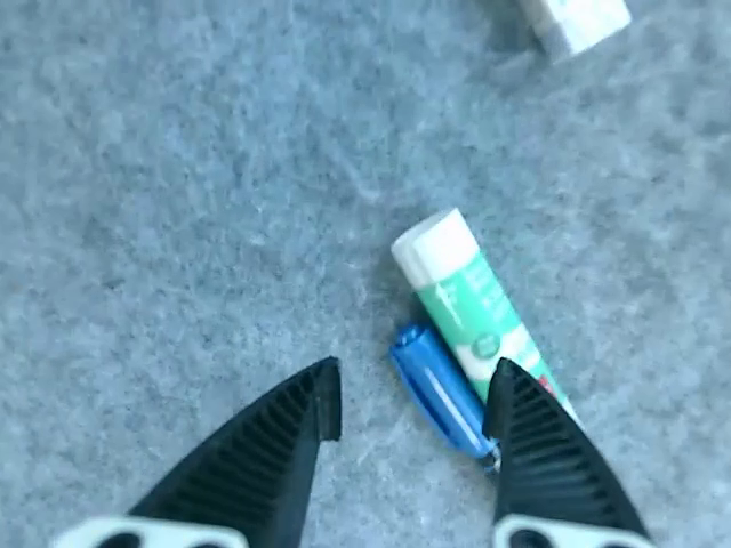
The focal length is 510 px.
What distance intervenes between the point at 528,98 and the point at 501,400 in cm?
7.7

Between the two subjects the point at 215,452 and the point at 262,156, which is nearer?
the point at 215,452

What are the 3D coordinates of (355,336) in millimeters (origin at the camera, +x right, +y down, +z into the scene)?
(-6, 17, 142)

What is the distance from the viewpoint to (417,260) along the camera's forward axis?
0.424ft

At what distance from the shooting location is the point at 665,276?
0.144 meters

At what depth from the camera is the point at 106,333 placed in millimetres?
138

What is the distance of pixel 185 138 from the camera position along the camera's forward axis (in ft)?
0.427

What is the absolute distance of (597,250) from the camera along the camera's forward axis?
141mm

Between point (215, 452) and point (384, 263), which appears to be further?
point (384, 263)

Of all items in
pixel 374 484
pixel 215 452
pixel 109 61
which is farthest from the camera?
pixel 374 484

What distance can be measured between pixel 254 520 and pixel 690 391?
129 millimetres

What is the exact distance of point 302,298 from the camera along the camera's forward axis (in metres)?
0.139

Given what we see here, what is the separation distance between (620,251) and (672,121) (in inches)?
1.42

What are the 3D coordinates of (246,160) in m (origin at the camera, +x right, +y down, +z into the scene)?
(-0.034, -0.029, 0.132)

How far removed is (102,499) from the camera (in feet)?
0.477

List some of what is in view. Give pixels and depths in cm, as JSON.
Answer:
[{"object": "glue stick", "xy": [479, 306], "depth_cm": 13.0}, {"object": "blue pen", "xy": [442, 395], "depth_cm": 13.7}]

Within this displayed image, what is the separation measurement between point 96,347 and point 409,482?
95 millimetres

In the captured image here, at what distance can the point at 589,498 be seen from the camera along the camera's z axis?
3.25 inches
